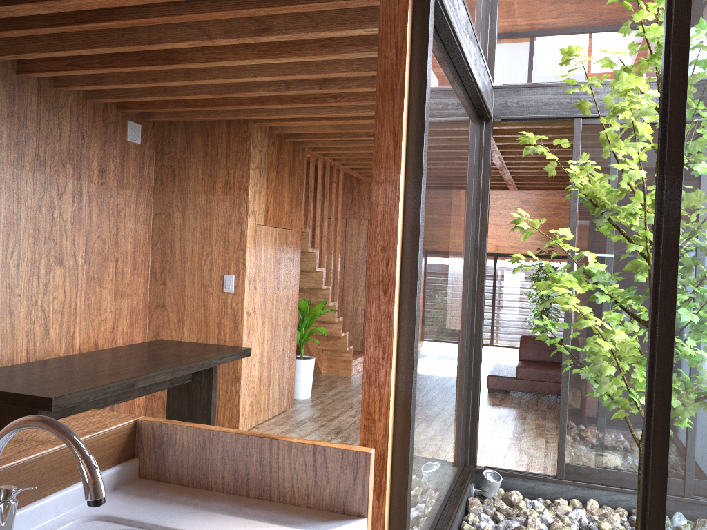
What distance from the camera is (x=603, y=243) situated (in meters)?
3.79

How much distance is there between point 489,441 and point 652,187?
106 inches

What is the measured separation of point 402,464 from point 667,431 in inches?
32.4

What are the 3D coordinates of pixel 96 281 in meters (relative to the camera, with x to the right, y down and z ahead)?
(-1.83, 0.09, 4.18)

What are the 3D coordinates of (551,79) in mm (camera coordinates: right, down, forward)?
(1194, -1202, 3880)

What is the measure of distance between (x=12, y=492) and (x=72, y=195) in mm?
3359

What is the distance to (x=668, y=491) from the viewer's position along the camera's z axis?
1793 mm

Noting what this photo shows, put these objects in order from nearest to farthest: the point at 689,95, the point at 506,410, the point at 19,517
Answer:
1. the point at 19,517
2. the point at 689,95
3. the point at 506,410

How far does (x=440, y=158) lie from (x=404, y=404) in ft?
3.79

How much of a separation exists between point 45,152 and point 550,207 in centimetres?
693

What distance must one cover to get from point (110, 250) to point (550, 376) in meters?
4.34

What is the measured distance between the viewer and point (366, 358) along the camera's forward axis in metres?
2.04

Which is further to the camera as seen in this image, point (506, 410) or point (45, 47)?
point (506, 410)

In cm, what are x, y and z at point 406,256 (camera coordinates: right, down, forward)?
(14, -4, 205)

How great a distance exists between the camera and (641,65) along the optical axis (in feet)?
8.53

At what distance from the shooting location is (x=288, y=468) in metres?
1.28

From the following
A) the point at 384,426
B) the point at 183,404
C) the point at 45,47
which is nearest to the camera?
the point at 384,426

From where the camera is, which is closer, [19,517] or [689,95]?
[19,517]

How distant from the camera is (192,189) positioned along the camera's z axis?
4.62 meters

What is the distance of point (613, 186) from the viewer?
3772 millimetres

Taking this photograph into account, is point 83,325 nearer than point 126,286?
Yes

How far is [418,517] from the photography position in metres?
2.60

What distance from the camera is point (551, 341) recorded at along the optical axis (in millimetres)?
3097
